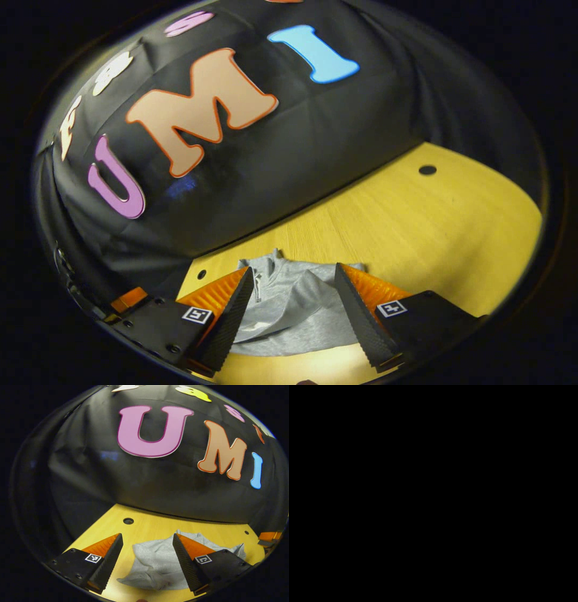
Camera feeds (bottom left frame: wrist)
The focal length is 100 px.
- farther of the yellow wooden table at column 149, row 528 and the light grey garment at column 155, row 562: the yellow wooden table
- the light grey garment at column 155, row 562–the yellow wooden table at column 149, row 528 distance: 21 centimetres
- real distance the spot at pixel column 196, row 539 to the spot at pixel column 147, row 537: 23 centimetres
- Euclidean distance the spot at pixel column 193, row 507 to the spot at pixel column 192, row 481: 17 centimetres
